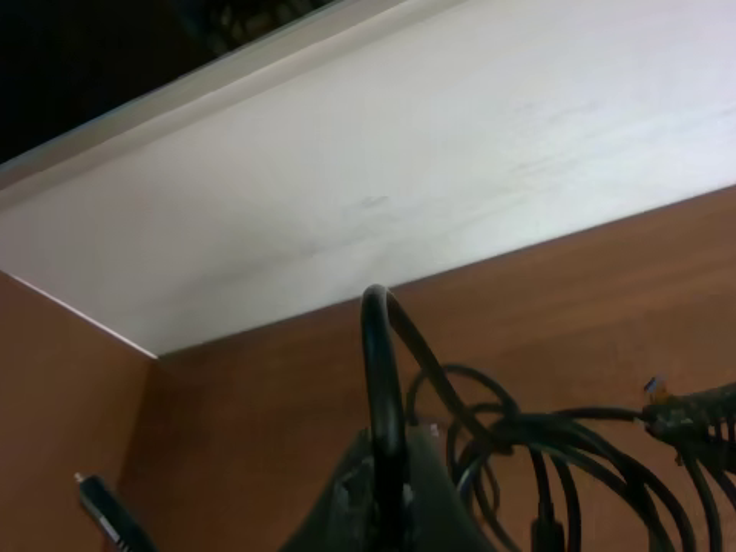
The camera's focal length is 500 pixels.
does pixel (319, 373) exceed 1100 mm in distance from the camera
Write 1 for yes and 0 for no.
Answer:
0
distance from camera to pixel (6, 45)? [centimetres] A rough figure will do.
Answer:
74 cm.
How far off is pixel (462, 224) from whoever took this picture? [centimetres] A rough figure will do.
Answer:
67 cm.
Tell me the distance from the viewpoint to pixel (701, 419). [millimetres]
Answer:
203 mm.
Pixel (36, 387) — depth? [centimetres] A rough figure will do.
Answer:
73 cm.
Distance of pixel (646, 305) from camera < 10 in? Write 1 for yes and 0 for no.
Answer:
0
